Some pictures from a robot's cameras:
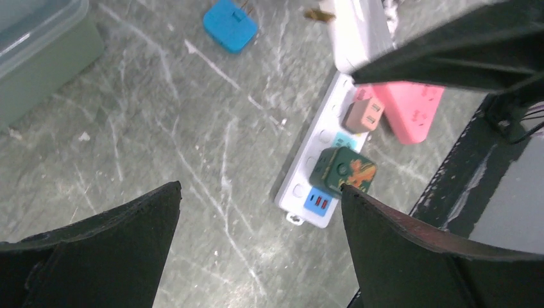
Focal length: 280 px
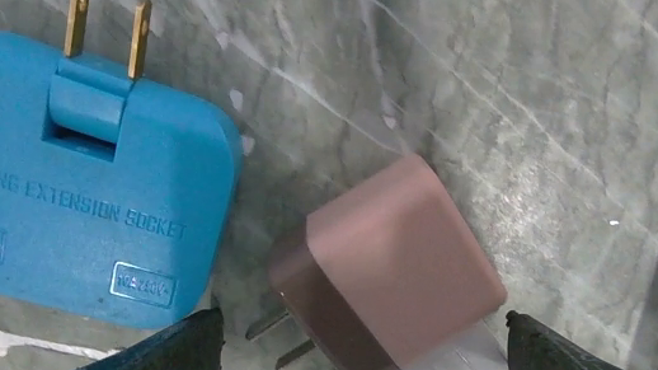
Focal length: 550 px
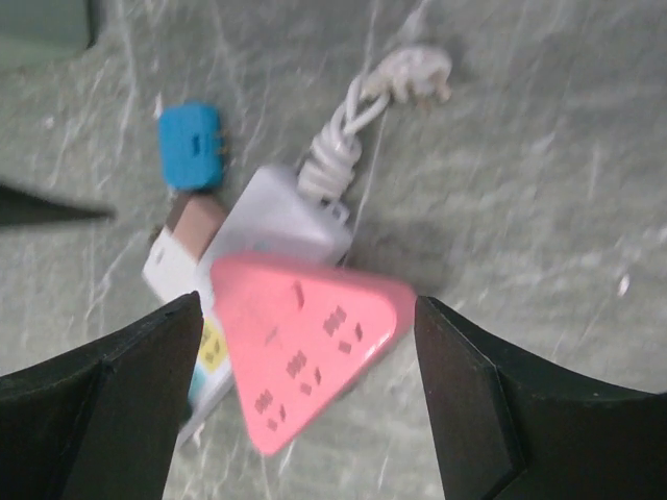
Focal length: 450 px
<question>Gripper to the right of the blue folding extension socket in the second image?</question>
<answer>Yep</answer>
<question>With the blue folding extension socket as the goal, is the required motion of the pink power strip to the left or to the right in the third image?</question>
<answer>left</answer>
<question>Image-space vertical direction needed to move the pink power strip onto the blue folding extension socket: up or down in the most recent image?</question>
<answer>up</answer>
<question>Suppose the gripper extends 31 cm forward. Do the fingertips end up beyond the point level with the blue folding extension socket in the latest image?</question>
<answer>Yep</answer>
